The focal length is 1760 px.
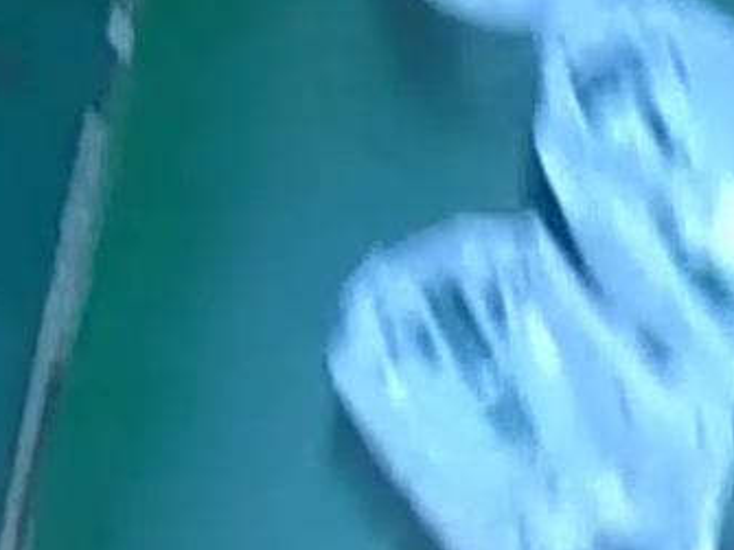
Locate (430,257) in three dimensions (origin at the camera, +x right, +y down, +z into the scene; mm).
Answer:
(16, -4, 442)

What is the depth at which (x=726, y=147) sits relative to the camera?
461 mm

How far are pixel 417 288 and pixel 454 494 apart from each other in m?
0.057

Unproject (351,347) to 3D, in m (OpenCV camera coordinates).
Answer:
(-0.004, 0.018, 0.427)

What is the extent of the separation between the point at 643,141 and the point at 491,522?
0.113m

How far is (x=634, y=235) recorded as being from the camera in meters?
0.431

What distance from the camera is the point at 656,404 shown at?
1.334 ft

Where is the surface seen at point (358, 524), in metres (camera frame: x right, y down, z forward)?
(-0.002, 0.061, 0.430)

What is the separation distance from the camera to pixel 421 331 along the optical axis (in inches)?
17.35

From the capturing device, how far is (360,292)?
0.430m

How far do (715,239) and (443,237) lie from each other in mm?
73

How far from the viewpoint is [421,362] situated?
0.441m

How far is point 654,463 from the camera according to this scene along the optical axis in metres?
0.403

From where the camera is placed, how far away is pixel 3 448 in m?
0.440

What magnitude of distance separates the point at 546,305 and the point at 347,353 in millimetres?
53

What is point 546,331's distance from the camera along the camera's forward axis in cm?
43.9
